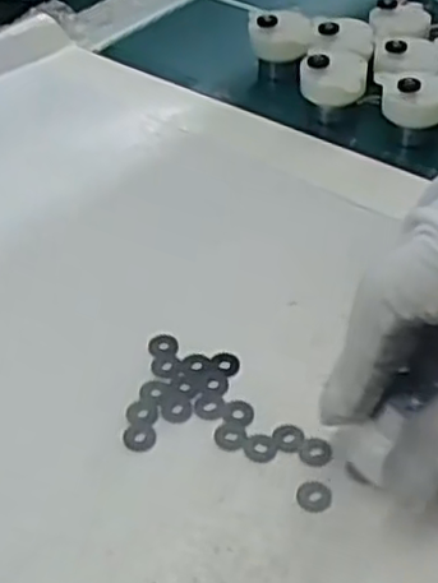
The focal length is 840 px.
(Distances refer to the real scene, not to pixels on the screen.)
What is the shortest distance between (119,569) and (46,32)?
321 millimetres

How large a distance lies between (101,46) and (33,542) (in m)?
0.314

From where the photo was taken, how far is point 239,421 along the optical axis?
282 mm

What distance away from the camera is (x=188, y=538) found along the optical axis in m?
0.251

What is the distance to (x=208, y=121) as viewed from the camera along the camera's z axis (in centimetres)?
43.6

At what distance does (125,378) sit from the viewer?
0.981 ft

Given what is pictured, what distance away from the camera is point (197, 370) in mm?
299

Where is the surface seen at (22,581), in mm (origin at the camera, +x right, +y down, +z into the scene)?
(-57, 84, 241)

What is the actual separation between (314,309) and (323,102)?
0.131m

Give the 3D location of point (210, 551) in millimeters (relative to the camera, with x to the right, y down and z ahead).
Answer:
(-3, 78, 248)

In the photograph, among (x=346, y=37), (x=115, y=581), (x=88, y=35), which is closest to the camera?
(x=115, y=581)

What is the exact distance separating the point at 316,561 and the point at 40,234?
199mm

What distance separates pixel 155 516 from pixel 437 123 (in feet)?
0.769

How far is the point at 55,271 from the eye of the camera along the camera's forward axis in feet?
1.168

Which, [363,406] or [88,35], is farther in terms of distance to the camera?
[88,35]

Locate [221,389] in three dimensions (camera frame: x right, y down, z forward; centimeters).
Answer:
(0.1, 3.4, 29.3)

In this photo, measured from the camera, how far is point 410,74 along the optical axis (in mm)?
402

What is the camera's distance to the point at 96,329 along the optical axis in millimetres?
326

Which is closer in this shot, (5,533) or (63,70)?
(5,533)

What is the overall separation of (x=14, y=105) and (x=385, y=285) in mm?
264

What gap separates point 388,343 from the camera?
239 millimetres

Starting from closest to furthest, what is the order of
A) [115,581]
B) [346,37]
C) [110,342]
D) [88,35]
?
[115,581], [110,342], [346,37], [88,35]

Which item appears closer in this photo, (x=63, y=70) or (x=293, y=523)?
(x=293, y=523)
